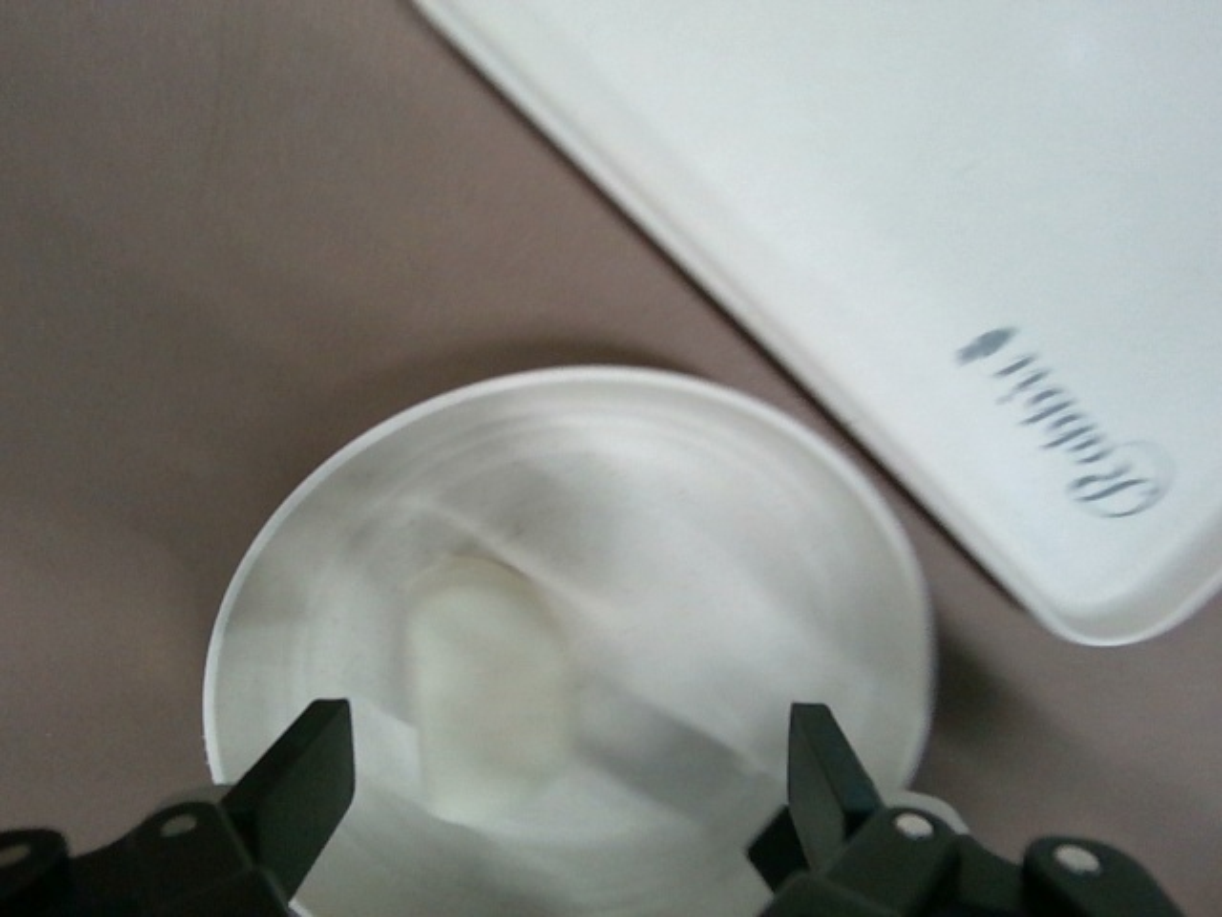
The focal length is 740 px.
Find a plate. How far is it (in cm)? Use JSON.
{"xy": [724, 514], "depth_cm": 20.3}
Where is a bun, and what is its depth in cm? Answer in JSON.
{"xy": [485, 669], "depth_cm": 20.2}
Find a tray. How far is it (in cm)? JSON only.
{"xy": [860, 191], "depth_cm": 18.5}
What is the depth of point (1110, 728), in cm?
24.6
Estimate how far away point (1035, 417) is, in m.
0.208
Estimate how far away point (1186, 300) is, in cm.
20.4
